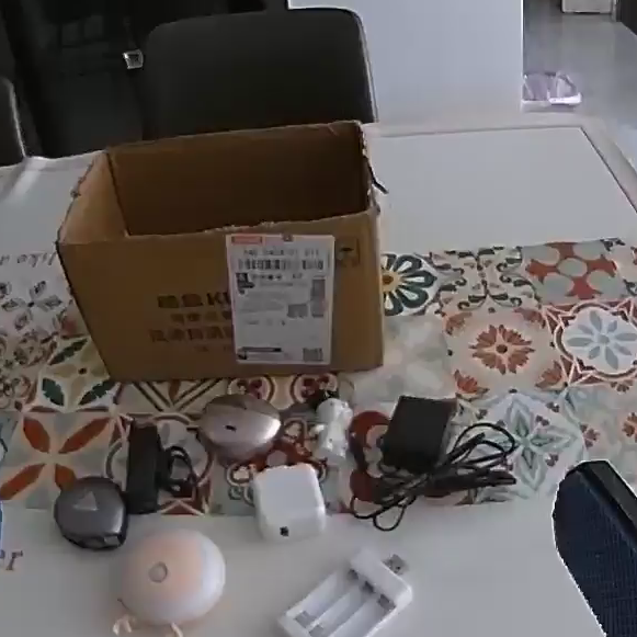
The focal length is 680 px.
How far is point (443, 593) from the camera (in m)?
0.39
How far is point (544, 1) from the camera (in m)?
3.70
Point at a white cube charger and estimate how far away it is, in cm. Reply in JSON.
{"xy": [287, 493], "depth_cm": 43.3}
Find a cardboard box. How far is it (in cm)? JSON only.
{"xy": [147, 247], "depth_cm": 47.2}
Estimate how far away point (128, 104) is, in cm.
193.6
